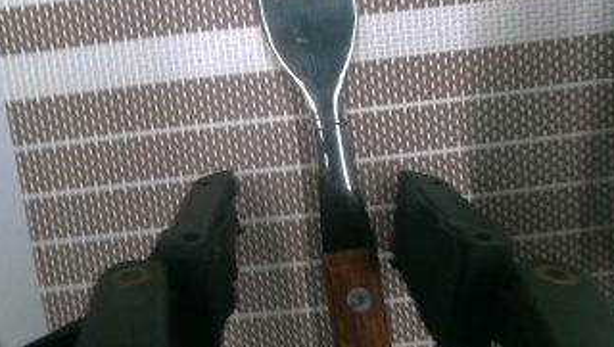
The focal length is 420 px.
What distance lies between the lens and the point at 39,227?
105mm

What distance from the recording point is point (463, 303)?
73 mm

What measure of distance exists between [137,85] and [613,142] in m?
0.124

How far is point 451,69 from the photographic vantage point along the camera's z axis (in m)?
0.108

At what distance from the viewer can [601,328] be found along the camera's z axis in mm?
57

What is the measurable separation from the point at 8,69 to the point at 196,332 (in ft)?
0.273

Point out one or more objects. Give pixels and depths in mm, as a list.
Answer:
- fork [306,14]: 102 mm
- brown-striped placemat [112,71]: 101 mm

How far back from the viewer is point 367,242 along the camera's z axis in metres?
0.103

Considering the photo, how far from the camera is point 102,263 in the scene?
4.21 inches

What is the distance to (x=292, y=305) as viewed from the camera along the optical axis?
0.113 metres

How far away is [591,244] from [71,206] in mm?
139

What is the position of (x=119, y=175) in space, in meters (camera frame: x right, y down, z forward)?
(-0.048, 0.000, 0.105)

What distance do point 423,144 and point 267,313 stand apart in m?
0.061

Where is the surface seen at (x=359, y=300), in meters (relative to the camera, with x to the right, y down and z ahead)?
(0.013, 0.031, 0.103)

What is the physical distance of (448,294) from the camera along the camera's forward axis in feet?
0.244
